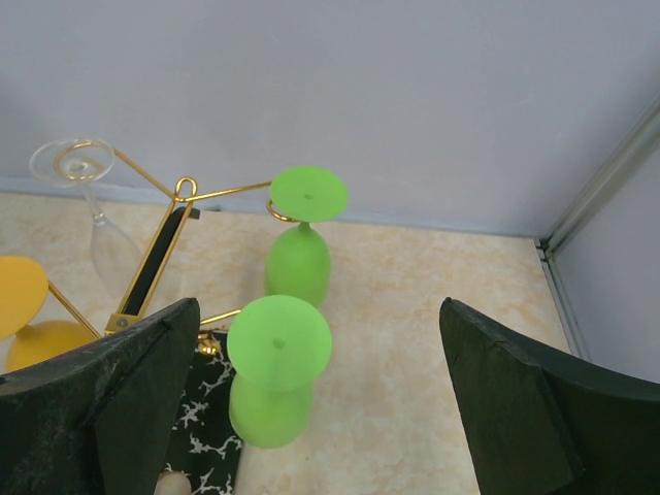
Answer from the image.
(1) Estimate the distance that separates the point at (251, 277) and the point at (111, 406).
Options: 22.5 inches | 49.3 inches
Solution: 22.5 inches
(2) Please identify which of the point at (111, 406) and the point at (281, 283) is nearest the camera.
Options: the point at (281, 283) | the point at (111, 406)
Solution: the point at (111, 406)
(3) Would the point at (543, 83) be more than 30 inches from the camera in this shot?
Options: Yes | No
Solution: No
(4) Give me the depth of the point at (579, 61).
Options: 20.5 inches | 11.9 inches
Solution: 20.5 inches
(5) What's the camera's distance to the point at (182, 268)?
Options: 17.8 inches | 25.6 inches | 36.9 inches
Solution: 25.6 inches
